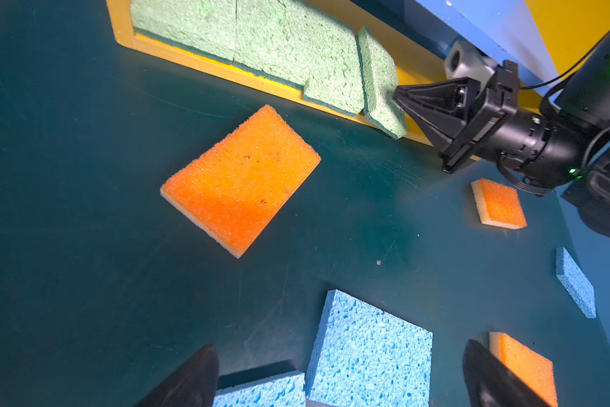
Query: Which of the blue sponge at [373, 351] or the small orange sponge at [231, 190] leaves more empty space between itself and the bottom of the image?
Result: the small orange sponge
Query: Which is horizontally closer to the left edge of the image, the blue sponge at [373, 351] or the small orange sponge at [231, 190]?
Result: the small orange sponge
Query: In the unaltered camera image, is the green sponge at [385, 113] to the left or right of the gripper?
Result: right
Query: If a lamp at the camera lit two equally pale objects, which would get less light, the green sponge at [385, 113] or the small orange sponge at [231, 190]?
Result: the green sponge
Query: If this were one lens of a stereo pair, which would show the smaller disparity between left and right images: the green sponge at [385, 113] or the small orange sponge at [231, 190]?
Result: the green sponge
